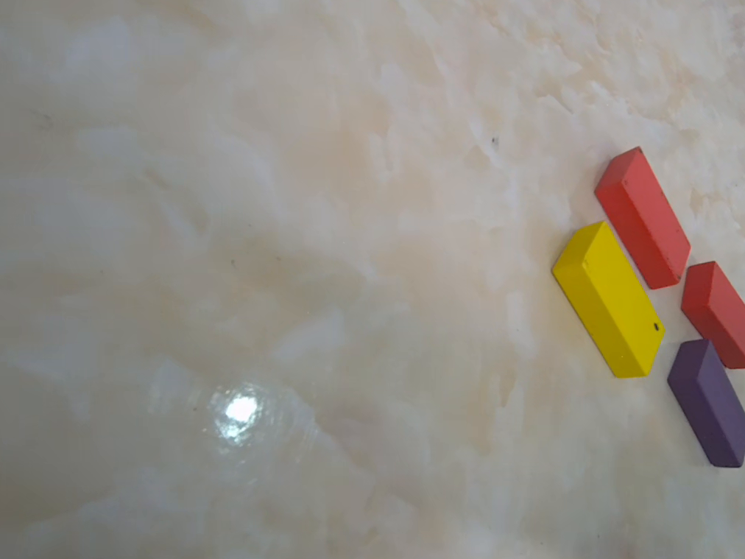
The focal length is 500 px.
Query: Sanity check: how long is the purple brick at pixel (711, 406) really? Give it in m.
Result: approximately 0.066 m
Query: distance camera the purple brick at pixel (711, 406)
Give it in m.
Result: approximately 0.247 m
Query: Need the yellow brick at pixel (598, 280)'s length. Give it in m.
Result: approximately 0.065 m
